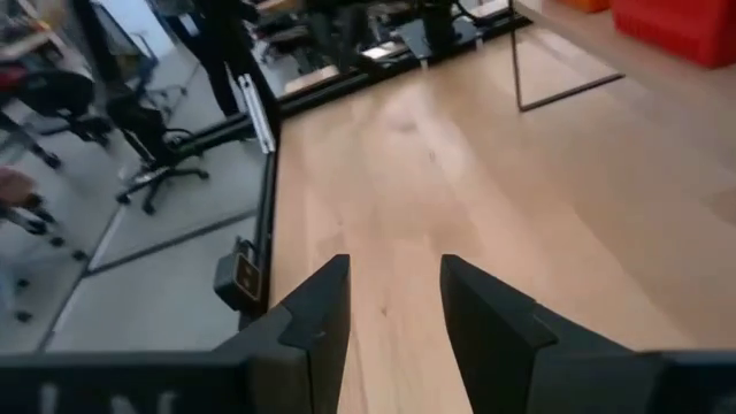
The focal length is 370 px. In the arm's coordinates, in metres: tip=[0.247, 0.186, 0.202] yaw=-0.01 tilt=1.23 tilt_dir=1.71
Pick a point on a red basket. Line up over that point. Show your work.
Red basket: at (688, 27)
Where the gripper would land: below the image
Offset right in the image: about 0.178 m
Offset up in the image: about 0.175 m
Image right, in the arm's axes = (cos(yaw), sin(yaw)) = (cos(-0.01), sin(-0.01)) = (1.000, -0.010)
Image up, in the arm's axes = (-sin(yaw), cos(yaw)) = (0.010, 1.000)
Move = offset right * image right + offset up * image up = 0.178 * (1.000, -0.010) + 0.175 * (0.010, 1.000) = (0.180, 0.173) m
Goal = tip + move = (0.247, 0.186) + (0.180, 0.173) = (0.427, 0.359) m
Distance to move = sqrt(0.180^2 + 0.173^2) = 0.250 m
Lined up already (within 0.02 m)? 0.250 >= 0.02, so no
